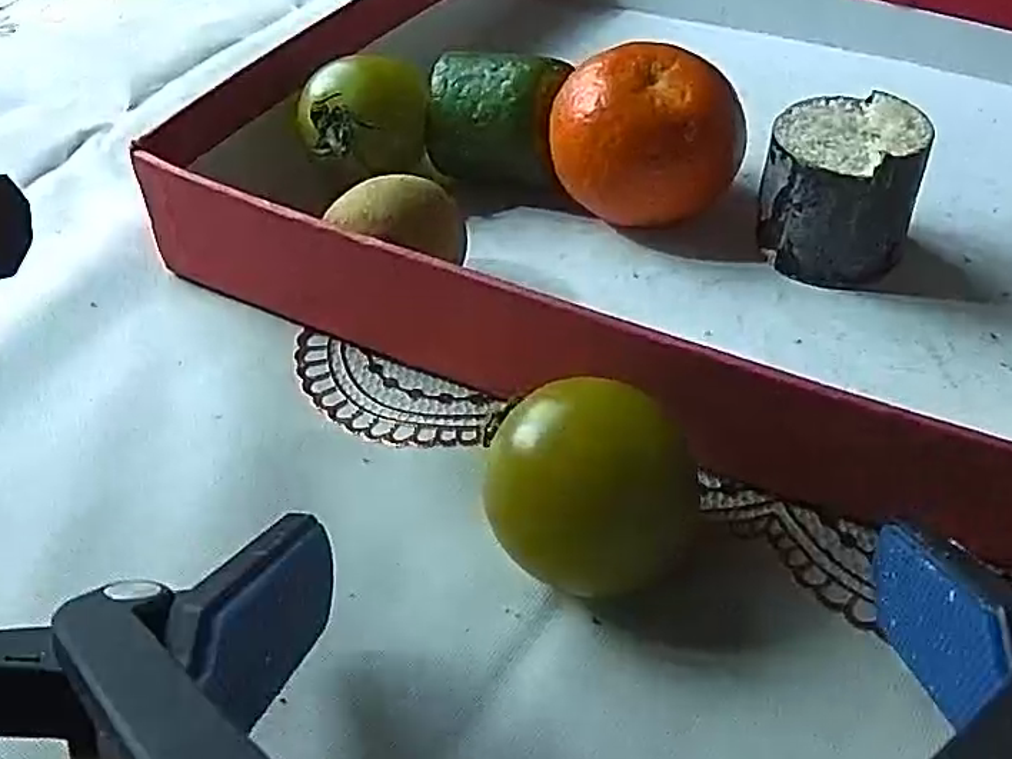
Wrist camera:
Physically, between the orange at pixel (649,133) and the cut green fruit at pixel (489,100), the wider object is the orange.
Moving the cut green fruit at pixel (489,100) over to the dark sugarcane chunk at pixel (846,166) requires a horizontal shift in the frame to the right.
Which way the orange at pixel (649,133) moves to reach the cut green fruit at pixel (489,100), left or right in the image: left.
